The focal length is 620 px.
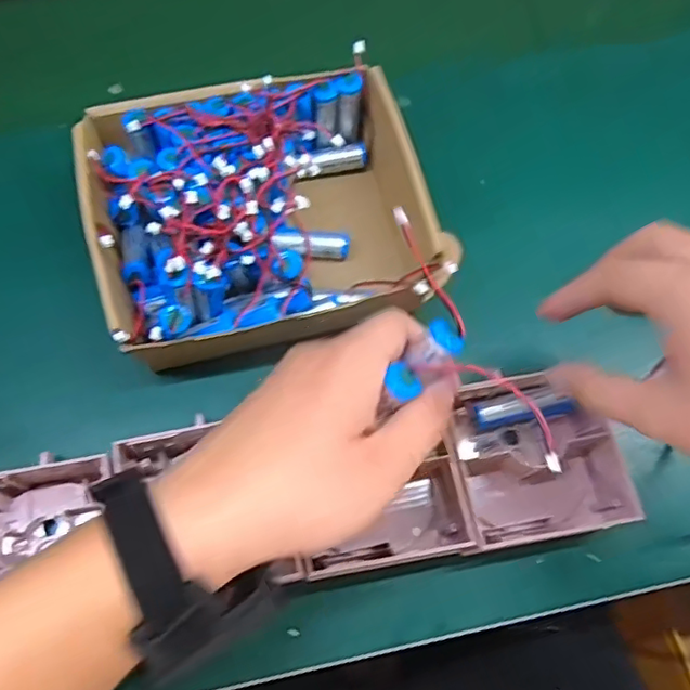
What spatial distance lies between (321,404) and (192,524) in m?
0.07

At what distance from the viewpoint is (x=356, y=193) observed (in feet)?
1.64

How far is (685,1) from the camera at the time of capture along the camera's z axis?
0.62 meters

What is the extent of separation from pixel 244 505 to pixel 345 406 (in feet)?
0.19

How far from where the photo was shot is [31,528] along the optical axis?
0.38 m

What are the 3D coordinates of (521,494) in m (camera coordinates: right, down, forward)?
(0.119, 0.101, 0.423)

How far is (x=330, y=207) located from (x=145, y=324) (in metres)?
0.18

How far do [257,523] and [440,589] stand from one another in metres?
0.22

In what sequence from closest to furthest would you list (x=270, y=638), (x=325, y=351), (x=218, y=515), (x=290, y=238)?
(x=218, y=515), (x=325, y=351), (x=270, y=638), (x=290, y=238)

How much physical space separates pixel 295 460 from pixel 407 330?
3.57 inches

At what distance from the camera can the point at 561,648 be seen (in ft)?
1.64

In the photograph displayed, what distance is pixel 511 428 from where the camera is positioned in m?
0.43

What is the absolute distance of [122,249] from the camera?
0.43m

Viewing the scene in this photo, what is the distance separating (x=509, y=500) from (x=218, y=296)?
243 millimetres

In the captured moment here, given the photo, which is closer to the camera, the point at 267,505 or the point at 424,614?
the point at 267,505

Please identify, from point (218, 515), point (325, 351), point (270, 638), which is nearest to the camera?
point (218, 515)

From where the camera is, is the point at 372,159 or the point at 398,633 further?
the point at 372,159

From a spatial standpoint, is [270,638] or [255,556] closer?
[255,556]

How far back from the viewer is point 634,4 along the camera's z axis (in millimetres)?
649

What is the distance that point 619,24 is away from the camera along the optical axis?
0.66 meters

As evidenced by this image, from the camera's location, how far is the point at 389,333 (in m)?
0.29

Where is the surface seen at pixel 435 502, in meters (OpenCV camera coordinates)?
(0.060, 0.105, 0.415)

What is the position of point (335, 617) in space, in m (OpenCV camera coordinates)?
(-0.007, 0.176, 0.394)
